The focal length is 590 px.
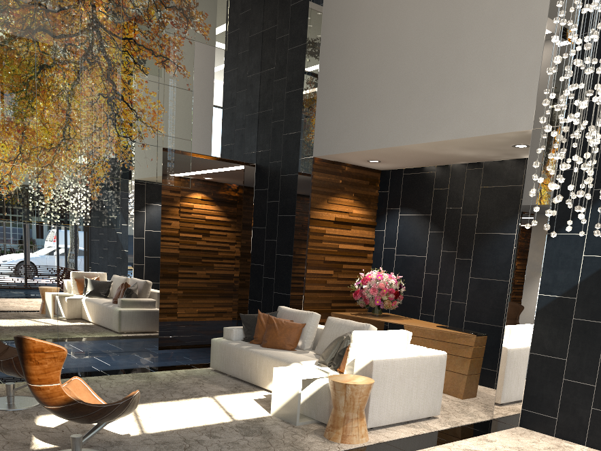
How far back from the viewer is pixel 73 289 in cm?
765

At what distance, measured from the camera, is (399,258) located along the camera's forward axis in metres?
8.66

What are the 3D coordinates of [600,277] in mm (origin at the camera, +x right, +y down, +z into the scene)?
(2592, 445, 5109)

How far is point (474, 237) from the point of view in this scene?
7.70 m

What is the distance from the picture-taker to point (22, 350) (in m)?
3.51

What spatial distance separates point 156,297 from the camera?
8359mm

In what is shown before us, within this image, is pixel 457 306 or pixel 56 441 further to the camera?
pixel 457 306

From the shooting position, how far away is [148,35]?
7400 millimetres

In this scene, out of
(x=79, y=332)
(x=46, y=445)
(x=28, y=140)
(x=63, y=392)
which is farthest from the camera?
(x=79, y=332)

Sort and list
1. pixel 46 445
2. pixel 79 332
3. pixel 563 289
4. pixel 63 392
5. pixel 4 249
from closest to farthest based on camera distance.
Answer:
1. pixel 63 392
2. pixel 46 445
3. pixel 563 289
4. pixel 4 249
5. pixel 79 332

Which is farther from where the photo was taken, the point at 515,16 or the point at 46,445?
the point at 515,16

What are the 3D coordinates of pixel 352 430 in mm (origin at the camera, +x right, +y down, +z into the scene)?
(435, 1658, 4614)

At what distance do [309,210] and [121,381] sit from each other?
3.49m

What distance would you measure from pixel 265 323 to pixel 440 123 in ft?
9.49

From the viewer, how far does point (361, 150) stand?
7.62 meters

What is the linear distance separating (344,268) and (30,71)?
4.56 metres

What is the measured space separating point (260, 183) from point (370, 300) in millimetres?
2602

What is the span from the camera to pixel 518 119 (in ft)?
19.5

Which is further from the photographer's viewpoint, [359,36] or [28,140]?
[359,36]

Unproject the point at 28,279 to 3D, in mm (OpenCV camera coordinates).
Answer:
(-3363, 661, 7306)

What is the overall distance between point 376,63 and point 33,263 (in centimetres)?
479

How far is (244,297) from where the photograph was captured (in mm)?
9444

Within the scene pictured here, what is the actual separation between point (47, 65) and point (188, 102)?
1622 millimetres
